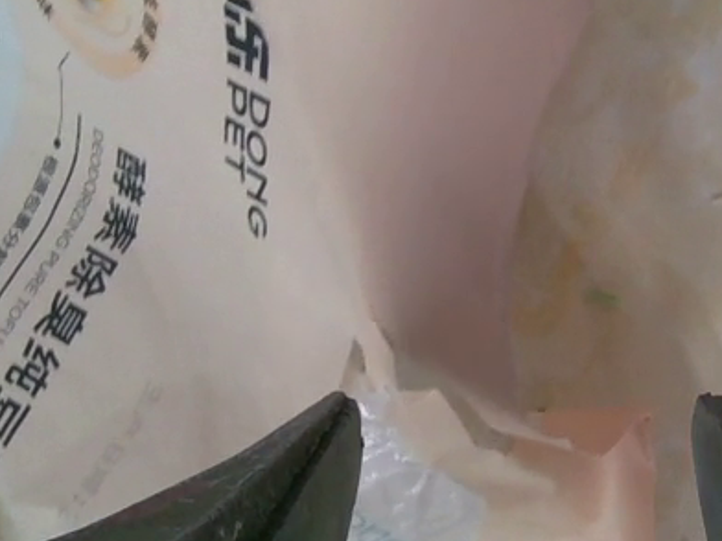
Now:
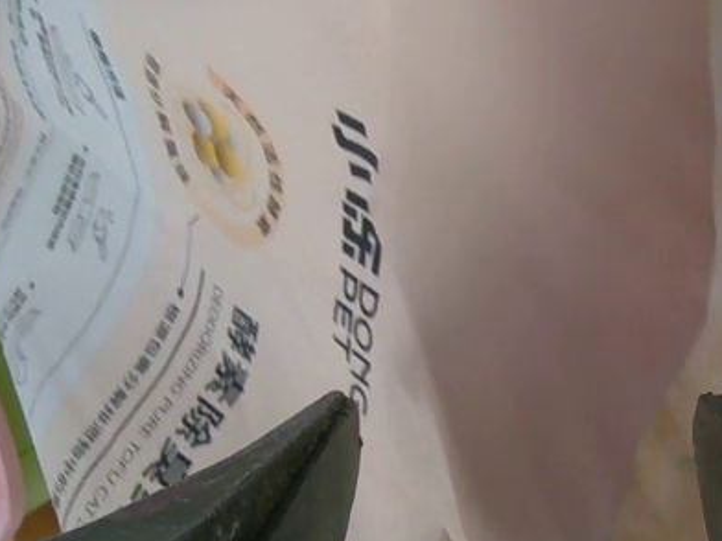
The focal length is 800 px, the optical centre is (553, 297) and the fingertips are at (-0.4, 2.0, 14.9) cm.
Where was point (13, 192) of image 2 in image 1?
out of view
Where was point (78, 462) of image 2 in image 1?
out of view
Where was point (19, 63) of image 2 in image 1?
out of view
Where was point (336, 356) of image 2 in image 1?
[229, 179]
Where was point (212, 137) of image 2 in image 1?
out of view
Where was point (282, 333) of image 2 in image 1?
[171, 166]
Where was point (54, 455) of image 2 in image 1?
out of view
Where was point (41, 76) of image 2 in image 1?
out of view
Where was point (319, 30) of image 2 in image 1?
out of view
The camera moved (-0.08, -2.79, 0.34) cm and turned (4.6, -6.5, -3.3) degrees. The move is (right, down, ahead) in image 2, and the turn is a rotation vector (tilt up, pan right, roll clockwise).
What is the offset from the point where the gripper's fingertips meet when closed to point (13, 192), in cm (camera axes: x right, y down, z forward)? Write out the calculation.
Match in image 1: out of view, so can't triangulate
Depth: about 25.0 cm
Right of the camera: about -17.1 cm
Down from the camera: about -3.3 cm
Offset = (right, down, depth) - fingertips = (-17.1, -3.3, 25.0) - (-0.4, 2.0, 14.9) = (-16.7, -5.3, 10.1) cm
Between the fingers? no
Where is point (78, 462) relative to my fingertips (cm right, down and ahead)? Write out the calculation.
Match in image 1: out of view, so can't triangulate
Depth: about 20.9 cm
Right of the camera: about -12.6 cm
Down from the camera: about 4.4 cm
Offset = (right, down, depth) - fingertips = (-12.6, 4.4, 20.9) - (-0.4, 2.0, 14.9) = (-12.2, 2.4, 6.0) cm
Between the fingers? no
